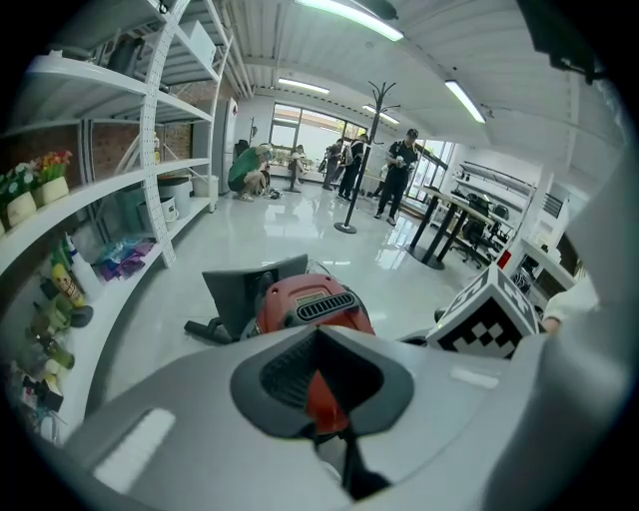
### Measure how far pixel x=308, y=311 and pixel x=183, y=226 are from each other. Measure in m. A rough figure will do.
1.2 metres

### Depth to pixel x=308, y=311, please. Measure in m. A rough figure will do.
0.2 metres

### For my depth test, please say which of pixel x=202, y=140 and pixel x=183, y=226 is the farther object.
pixel x=202, y=140

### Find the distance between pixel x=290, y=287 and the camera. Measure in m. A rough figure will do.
0.3 metres

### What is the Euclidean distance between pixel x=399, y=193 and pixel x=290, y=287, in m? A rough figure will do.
2.7 metres

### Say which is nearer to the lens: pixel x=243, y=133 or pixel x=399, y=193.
pixel x=399, y=193

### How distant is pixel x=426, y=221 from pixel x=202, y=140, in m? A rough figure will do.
3.2 metres

